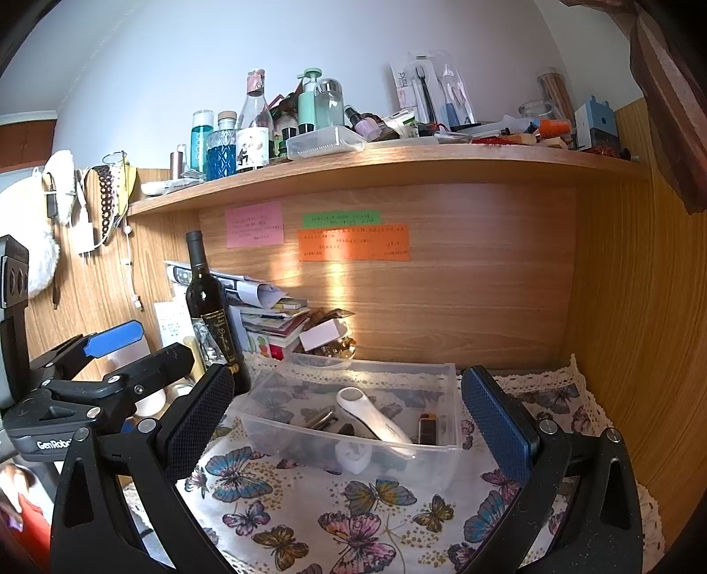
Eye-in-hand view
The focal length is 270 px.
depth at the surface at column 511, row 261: 40.1 cm
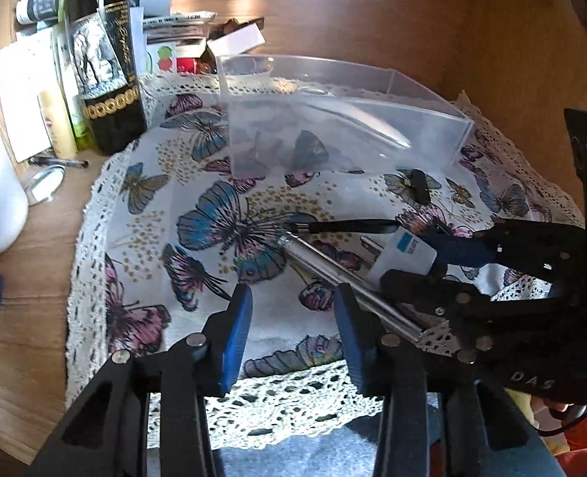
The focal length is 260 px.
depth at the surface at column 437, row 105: 24.8 cm
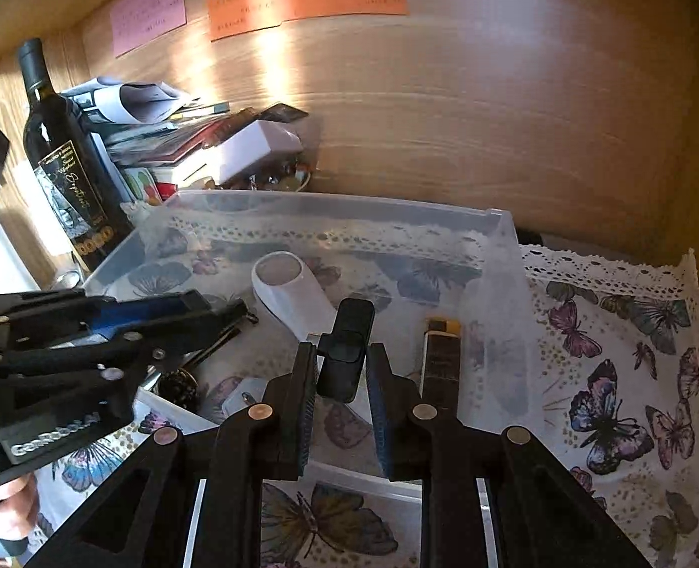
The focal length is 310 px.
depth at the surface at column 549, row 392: 15.7 cm
